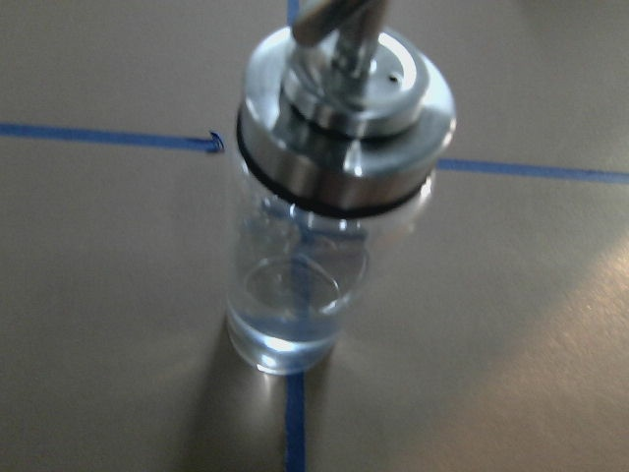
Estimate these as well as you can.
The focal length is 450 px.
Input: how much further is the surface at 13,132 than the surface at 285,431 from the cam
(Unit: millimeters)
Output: approx. 53 millimetres
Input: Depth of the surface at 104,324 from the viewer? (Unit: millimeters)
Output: approx. 230 millimetres
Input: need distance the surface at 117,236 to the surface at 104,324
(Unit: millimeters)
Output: approx. 50 millimetres
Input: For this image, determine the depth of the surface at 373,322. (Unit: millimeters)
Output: approx. 257 millimetres
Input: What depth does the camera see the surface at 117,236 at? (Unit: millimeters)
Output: approx. 254 millimetres
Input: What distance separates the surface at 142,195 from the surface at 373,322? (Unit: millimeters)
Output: approx. 154 millimetres
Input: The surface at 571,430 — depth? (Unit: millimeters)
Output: approx. 247 millimetres
